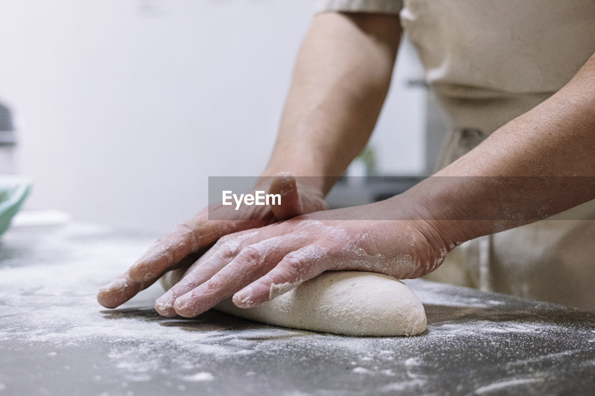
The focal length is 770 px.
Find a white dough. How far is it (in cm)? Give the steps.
Position in the image: (338, 305)
Edge pixels: (163, 285), (424, 310)
Size in the image = √((424 - 163)² + (310 - 285)²) = 262 px
True size ≈ 17.5 cm
Distance = focal length · true size / size in the image = 770 · 17.5 / 262 = 51.4 cm
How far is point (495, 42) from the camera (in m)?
0.691
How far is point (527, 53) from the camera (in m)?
0.674
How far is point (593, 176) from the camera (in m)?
0.546
